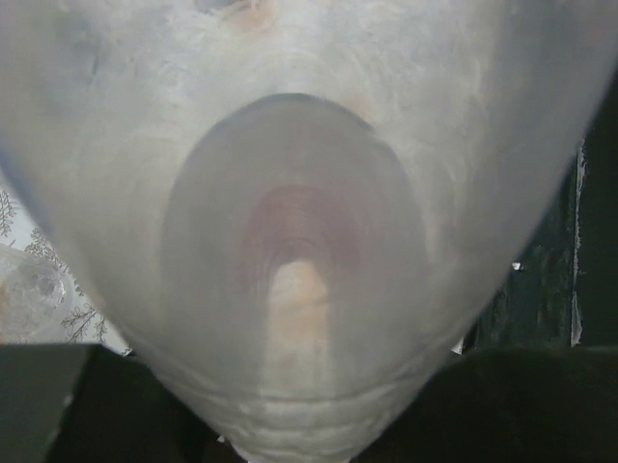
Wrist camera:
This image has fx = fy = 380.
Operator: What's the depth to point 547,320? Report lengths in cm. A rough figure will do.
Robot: It's roughly 26 cm from the lens.
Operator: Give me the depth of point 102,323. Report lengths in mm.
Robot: Approximately 277 mm.
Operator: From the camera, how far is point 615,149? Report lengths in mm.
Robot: Roughly 299 mm from the viewpoint.
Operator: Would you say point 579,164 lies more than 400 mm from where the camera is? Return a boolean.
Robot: False
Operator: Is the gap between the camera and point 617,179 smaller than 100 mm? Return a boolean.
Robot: False
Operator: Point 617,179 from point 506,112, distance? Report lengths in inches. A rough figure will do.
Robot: It's about 5 in.
